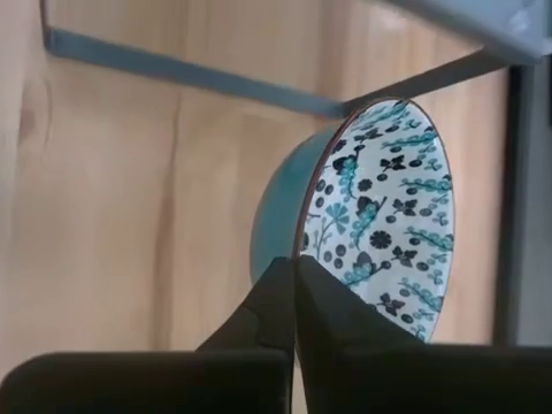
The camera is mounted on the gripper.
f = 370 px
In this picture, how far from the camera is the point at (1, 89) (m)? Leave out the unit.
0.202
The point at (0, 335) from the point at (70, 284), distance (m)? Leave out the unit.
0.044
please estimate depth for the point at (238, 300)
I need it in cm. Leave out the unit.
27.6
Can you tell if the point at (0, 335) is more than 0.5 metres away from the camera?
no
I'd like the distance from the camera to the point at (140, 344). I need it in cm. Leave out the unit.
24.0
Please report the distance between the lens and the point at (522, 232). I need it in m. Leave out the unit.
0.469
